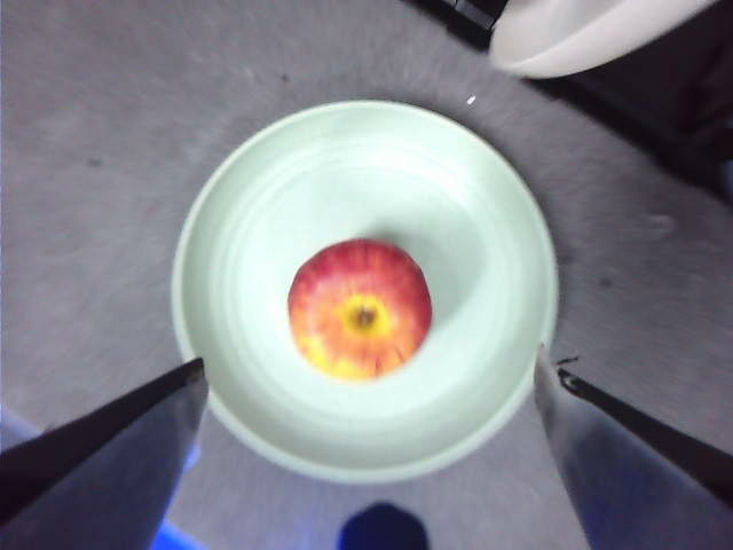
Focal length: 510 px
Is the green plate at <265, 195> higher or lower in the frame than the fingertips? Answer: higher
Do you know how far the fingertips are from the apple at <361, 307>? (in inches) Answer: ~4 inches
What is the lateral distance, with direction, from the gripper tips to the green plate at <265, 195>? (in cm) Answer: left: 6 centimetres
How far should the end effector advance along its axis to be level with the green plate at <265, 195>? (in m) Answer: ~0.17 metres
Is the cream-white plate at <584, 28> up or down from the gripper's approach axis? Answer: up
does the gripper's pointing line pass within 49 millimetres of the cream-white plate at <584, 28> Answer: no
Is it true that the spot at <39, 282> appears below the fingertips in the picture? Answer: no
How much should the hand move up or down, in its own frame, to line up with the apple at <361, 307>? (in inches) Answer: down: 1 inch
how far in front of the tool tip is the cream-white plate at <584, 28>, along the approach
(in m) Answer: ~0.07 metres
